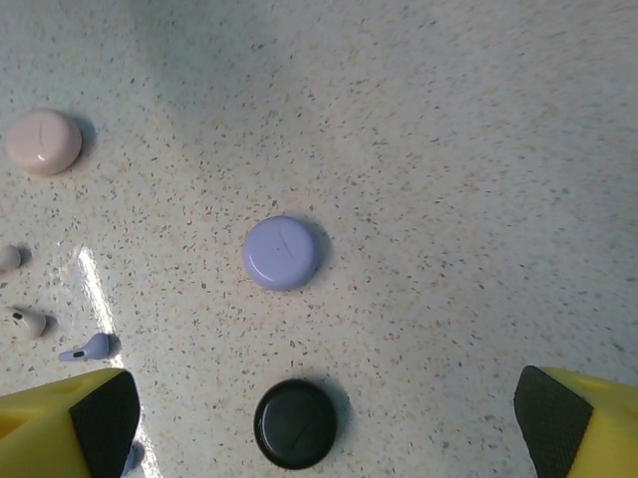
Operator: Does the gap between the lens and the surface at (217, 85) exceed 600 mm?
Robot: Nope.
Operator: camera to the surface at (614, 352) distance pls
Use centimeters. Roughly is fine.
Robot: 25 cm.
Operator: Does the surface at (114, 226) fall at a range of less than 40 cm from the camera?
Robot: Yep.
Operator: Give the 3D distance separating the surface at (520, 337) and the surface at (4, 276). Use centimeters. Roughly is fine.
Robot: 35 cm.
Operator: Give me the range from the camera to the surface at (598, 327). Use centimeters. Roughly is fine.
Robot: 25 cm.
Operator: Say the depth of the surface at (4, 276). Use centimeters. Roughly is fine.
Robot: 26 cm.
